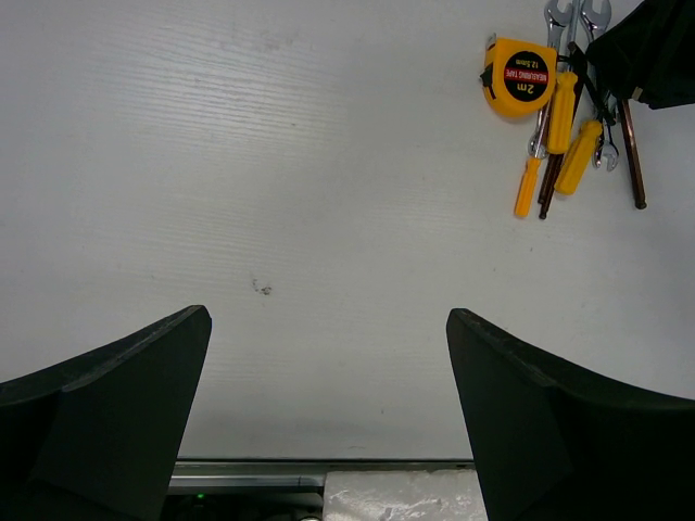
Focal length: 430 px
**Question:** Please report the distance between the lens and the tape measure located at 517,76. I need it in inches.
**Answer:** 13.1 inches.

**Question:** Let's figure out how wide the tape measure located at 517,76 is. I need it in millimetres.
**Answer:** 60 millimetres.

